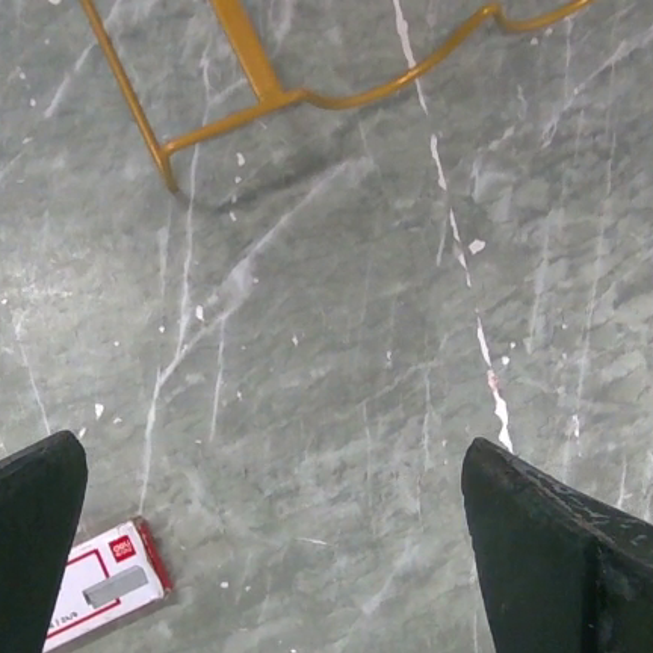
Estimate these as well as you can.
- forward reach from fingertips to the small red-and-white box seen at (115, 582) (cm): 2.6
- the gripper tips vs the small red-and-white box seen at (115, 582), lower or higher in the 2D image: higher
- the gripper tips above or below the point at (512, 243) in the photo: below
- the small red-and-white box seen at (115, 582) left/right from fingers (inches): left: 3.0
